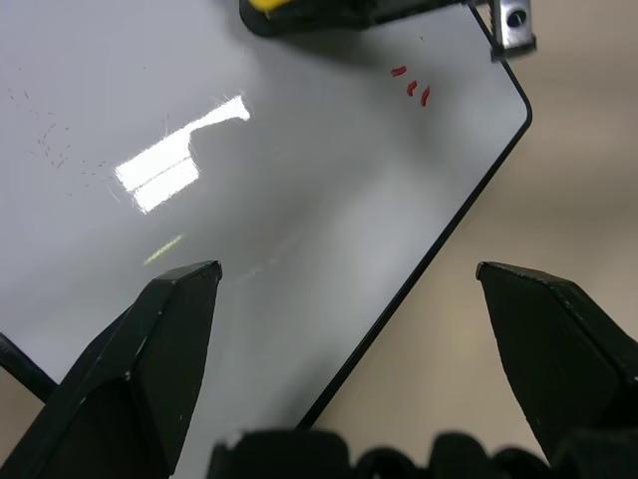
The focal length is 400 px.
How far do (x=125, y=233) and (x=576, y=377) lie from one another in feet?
0.38

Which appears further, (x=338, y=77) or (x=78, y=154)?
(x=338, y=77)

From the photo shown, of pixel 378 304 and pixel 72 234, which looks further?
pixel 378 304

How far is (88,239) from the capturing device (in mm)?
112

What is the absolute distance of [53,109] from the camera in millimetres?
111

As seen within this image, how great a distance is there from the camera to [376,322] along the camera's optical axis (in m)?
0.16

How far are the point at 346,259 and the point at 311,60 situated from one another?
82 millimetres

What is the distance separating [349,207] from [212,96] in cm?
6.6

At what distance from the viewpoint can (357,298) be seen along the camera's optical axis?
15.5 centimetres

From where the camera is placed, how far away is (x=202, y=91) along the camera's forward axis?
5.32 inches

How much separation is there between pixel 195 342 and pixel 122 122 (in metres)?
0.08

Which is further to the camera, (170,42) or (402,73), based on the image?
(402,73)

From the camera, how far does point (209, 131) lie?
13.5 cm

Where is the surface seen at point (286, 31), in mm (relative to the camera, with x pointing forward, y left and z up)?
(153, 13, 82)

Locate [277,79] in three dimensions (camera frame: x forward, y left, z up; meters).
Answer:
(0.151, 0.016, 0.062)

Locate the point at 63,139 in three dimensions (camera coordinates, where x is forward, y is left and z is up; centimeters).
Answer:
(11.1, 7.3, 2.9)

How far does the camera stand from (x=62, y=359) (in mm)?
102

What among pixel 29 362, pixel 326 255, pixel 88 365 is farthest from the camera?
pixel 326 255

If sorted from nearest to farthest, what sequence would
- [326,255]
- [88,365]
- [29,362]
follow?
1. [88,365]
2. [29,362]
3. [326,255]

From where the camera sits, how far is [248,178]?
0.14m

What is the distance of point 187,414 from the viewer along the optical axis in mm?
77

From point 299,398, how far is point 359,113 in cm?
11.7

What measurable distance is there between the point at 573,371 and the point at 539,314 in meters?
0.01
